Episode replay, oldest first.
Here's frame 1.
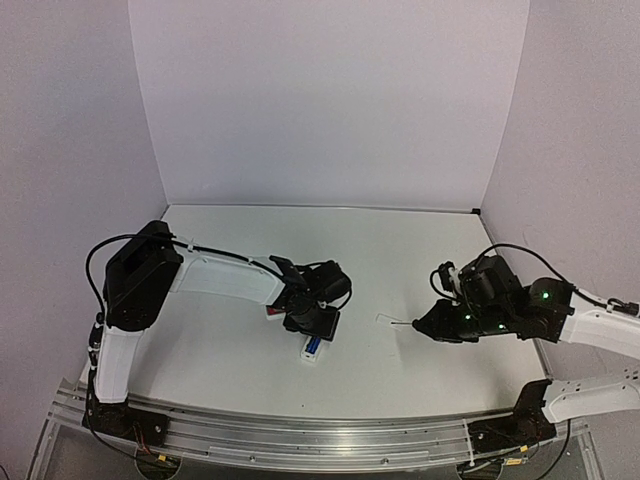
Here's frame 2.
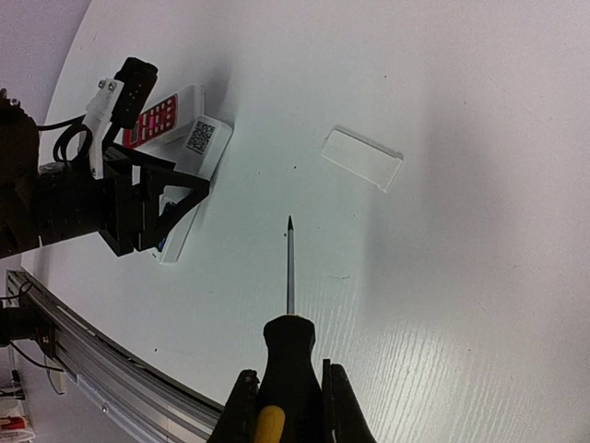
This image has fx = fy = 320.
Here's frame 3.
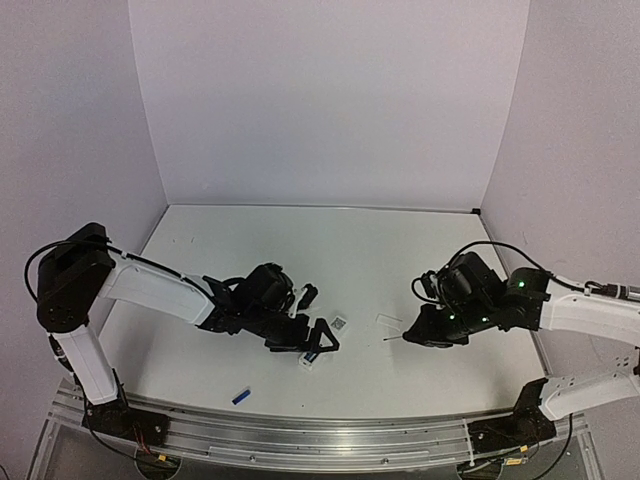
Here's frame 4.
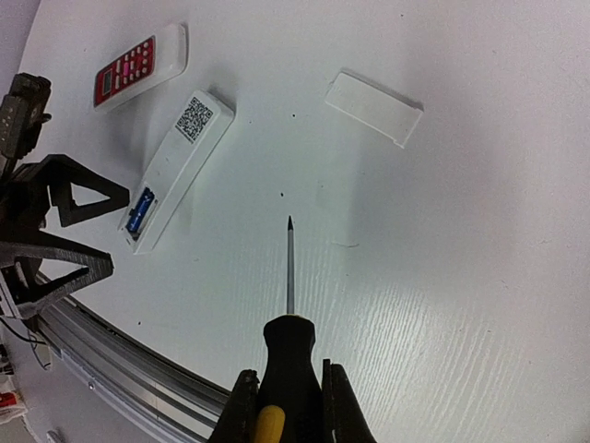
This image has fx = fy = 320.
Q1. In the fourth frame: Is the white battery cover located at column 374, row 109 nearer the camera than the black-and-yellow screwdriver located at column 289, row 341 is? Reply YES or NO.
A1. NO

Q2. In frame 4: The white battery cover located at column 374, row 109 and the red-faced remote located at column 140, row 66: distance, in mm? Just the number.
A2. 216

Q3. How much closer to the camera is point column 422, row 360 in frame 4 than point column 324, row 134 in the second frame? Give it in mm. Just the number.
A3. 65

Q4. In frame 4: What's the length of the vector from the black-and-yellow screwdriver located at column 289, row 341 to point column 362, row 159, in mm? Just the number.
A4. 135

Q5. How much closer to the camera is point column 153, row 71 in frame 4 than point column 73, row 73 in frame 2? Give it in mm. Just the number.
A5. 278

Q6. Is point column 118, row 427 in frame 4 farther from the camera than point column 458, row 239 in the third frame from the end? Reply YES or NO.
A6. YES

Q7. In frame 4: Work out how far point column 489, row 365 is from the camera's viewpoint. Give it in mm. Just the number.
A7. 164

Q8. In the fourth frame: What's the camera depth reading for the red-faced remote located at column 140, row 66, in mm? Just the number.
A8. 251

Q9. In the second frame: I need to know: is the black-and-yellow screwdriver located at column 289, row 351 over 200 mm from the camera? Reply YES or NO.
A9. NO

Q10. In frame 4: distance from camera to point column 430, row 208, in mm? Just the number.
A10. 179

